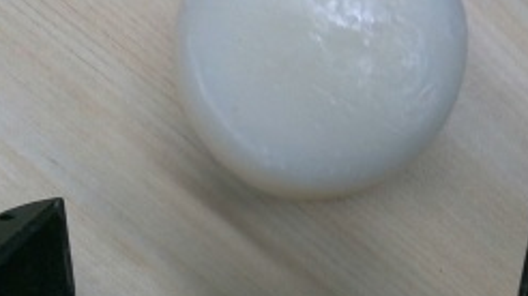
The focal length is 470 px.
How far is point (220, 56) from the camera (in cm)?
9.7
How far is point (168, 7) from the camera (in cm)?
13.1
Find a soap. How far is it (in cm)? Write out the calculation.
Position in the image: (320, 58)
Endpoints: (179, 64), (464, 64)
Apparent span = 464 - 179 = 285 px
Actual span ≈ 6.3 cm
Distance = focal length · actual span / apparent span = 470 · 6.3 / 285 = 10.4 cm
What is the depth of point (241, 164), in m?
0.102
